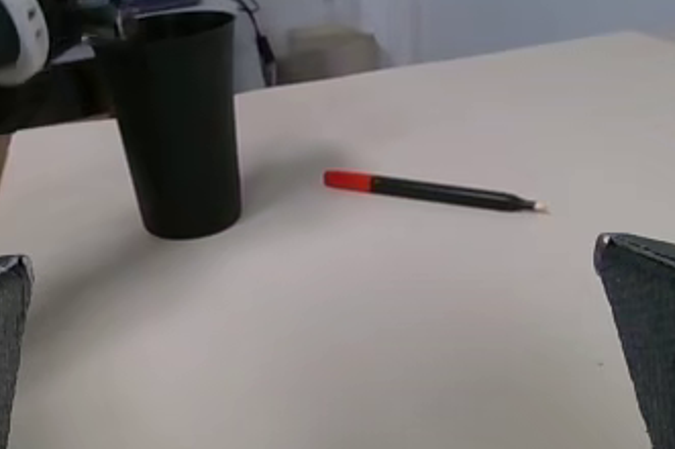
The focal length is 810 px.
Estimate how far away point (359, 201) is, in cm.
47.7
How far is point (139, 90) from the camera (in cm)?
41.7
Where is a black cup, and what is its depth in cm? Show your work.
Pixel: (174, 186)
Edge pixels: (122, 128), (234, 123)
Size in the image = sqrt((234 - 122)^2 + (128 - 123)^2) = 112 px
Real size: about 6.2 cm
Distance = focal length * real size / size in the image = 810 * 6.2 / 112 = 44.8 cm
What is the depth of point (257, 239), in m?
0.447
